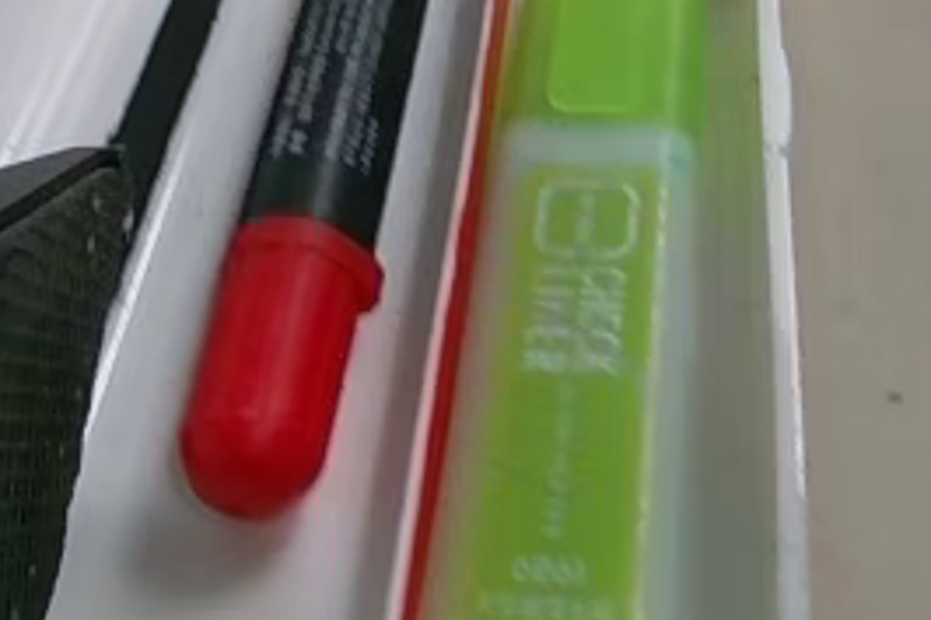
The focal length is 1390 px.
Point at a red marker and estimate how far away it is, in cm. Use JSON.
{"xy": [299, 278], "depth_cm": 16.1}
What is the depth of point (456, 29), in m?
0.208
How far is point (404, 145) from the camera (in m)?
0.194
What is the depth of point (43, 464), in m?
0.085
